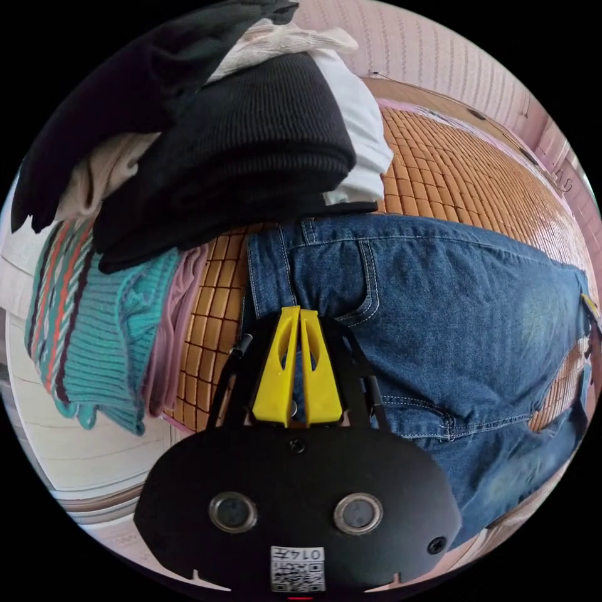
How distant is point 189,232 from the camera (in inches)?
7.85
